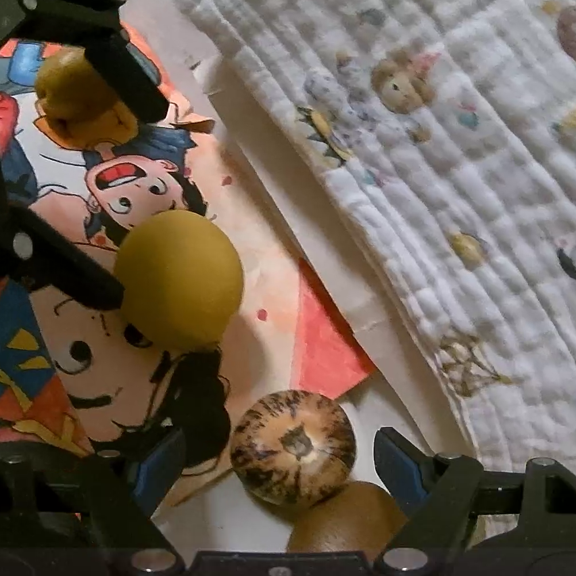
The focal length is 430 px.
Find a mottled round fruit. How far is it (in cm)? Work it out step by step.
Location: (292, 445)
Edge pixels: (231, 442), (355, 453)
Apparent size = √((355 - 231)² + (453 - 442)²) = 124 px
True size ≈ 4.9 cm
Depth = focal length · true size / apparent size = 430 · 4.9 / 124 = 17.0 cm
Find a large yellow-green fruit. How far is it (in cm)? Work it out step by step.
Location: (177, 269)
Edge pixels: (144, 336), (211, 222)
Apparent size = √((211 - 144)² + (336 - 222)²) = 132 px
True size ≈ 5.5 cm
Depth = focal length · true size / apparent size = 430 · 5.5 / 132 = 17.9 cm
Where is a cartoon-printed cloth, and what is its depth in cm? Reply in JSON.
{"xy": [516, 116], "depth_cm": 13.7}
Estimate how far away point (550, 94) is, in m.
0.125
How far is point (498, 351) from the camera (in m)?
0.167
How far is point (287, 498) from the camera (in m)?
0.160
